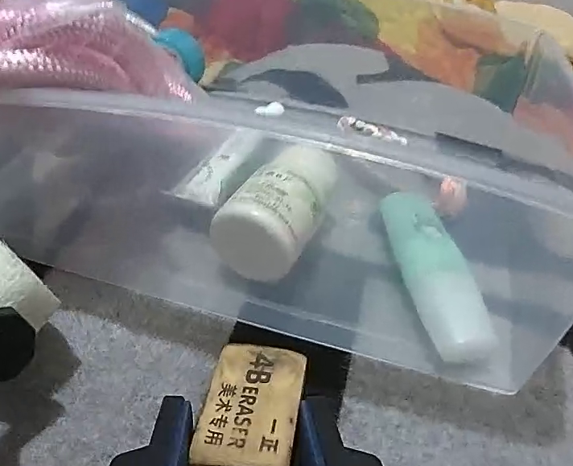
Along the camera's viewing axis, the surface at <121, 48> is 130 mm out.
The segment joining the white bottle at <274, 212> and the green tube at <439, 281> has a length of 43 mm.
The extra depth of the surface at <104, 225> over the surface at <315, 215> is 25 mm.
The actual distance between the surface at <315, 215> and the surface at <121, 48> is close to 73 mm.
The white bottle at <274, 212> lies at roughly 119 mm from the camera.
